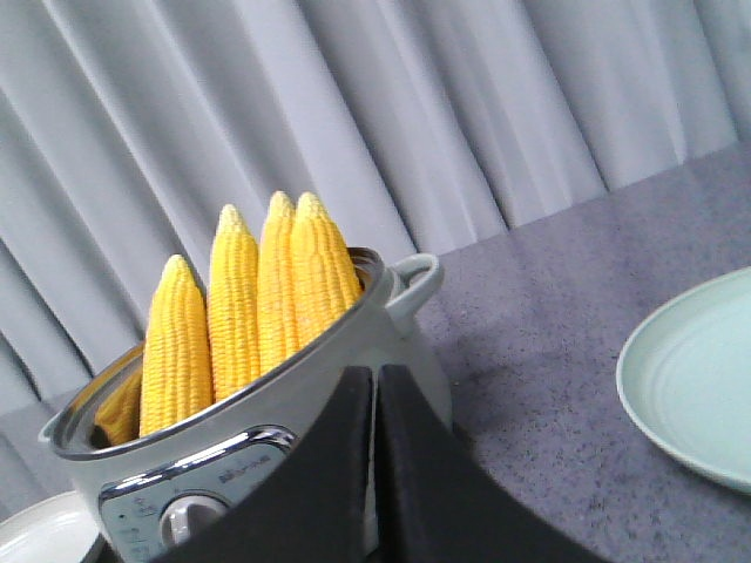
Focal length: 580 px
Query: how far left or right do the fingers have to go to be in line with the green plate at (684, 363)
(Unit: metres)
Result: Around 0.194 metres right.
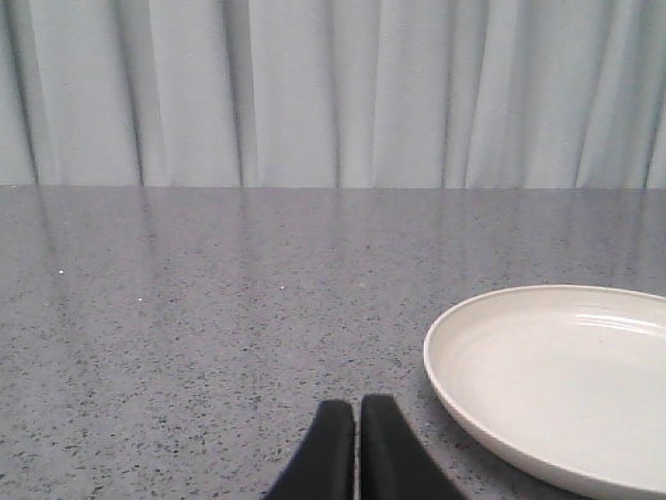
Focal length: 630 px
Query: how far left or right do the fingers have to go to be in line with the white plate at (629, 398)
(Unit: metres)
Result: Around 0.146 metres right.
